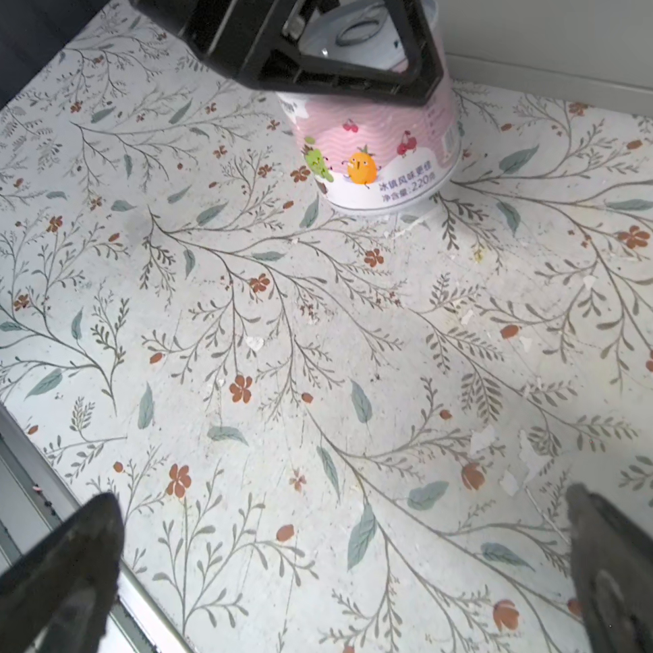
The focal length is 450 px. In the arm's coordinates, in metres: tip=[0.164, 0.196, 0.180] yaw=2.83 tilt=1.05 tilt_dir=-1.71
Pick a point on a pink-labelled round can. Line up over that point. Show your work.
Pink-labelled round can: at (379, 150)
Going straight down, the gripper lands at: (436, 545)
Offset right in the image ~ 0.006 m, after correcting for the viewing angle (in raw pixels, the point is left of the landing spot)
Offset up in the image ~ 0.128 m
Image right, in the arm's axes = (cos(yaw), sin(yaw)) = (cos(2.83), sin(2.83)) = (-0.952, 0.307)
Image up, in the arm's axes = (-sin(yaw), cos(yaw)) = (-0.307, -0.952)
Move = offset right * image right + offset up * image up = 0.006 * (-0.952, 0.307) + 0.128 * (-0.307, -0.952) = (-0.045, -0.120) m
Goal = tip + move = (0.164, 0.196) + (-0.045, -0.120) = (0.119, 0.076) m
Length of the move = sqrt((-0.045)**2 + (-0.120)**2) = 0.128 m
Lined up to begin with (within 0.02 m)? 0.128 >= 0.02, so no
